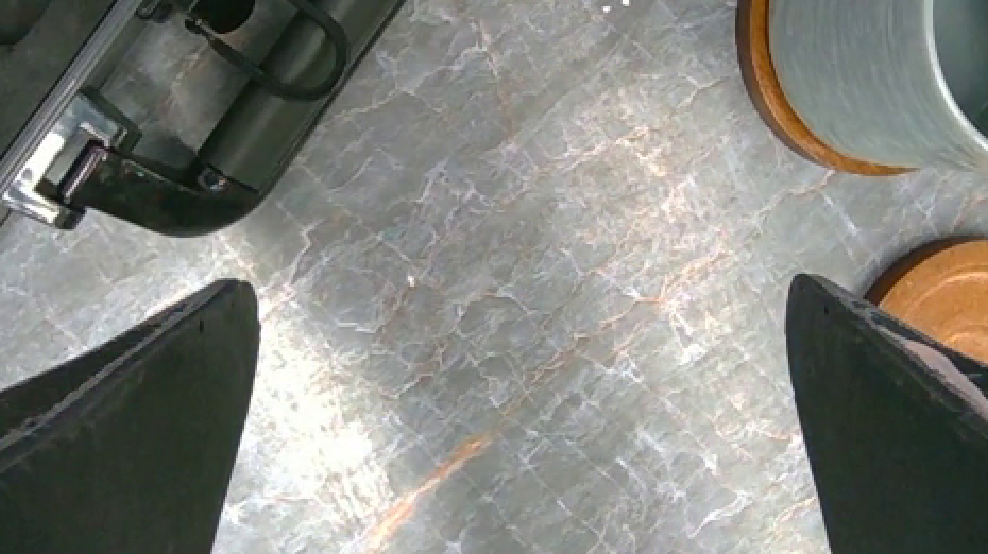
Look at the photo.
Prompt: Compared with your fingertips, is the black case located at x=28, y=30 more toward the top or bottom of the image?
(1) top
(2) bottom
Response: 1

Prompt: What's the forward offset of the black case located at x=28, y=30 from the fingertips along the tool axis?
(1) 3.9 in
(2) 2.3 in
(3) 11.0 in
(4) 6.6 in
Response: 1

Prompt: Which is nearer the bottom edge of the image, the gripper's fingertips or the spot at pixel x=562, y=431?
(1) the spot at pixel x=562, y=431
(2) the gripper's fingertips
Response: 1

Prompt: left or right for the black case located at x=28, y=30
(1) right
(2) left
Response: 2

